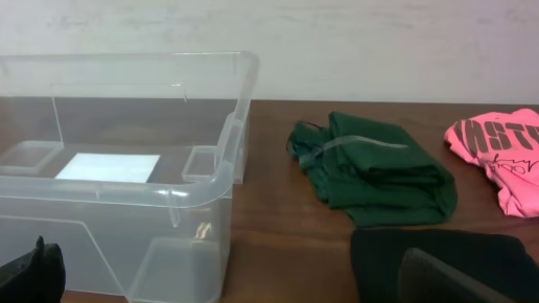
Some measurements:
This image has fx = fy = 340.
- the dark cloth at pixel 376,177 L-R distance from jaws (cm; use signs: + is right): 14.3
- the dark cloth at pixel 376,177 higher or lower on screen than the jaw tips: higher
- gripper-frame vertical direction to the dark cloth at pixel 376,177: down
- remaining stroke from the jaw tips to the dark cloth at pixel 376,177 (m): 0.224
